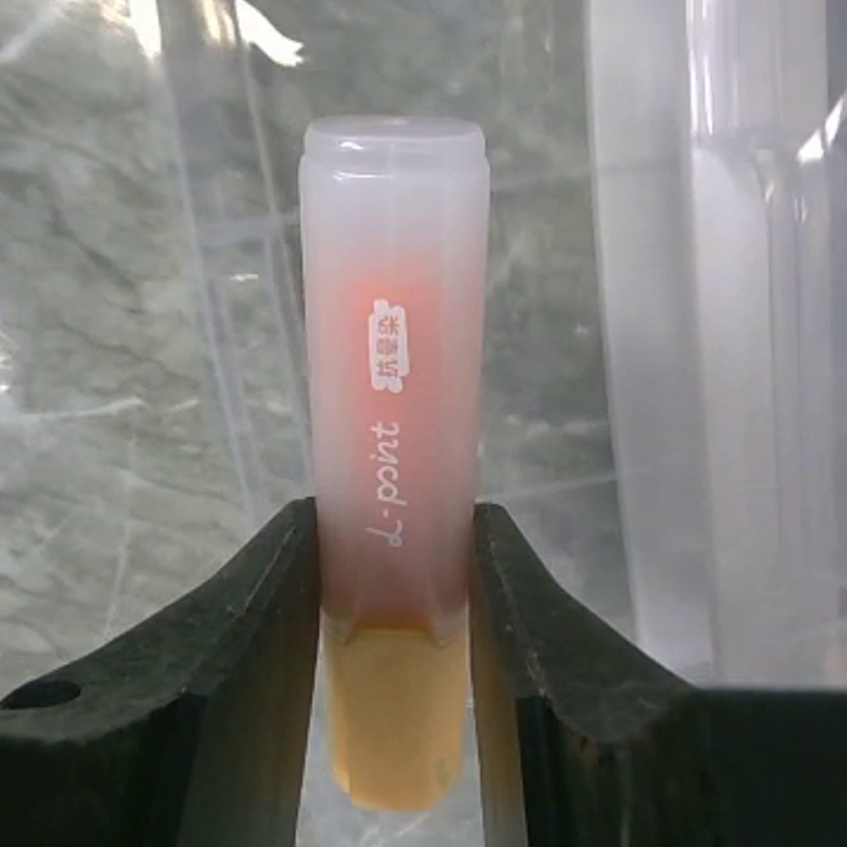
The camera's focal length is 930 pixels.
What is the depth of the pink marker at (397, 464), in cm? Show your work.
Physical size ≈ 2.3 cm
Opposite edges: (315, 464), (476, 464)
Size in pixels = 476 - 315 = 161 px
Depth = focal length · physical size / size in pixels = 930 · 2.3 / 161 = 13.3 cm
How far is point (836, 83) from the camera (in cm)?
17.3
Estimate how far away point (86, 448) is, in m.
0.25
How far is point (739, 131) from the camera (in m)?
0.17
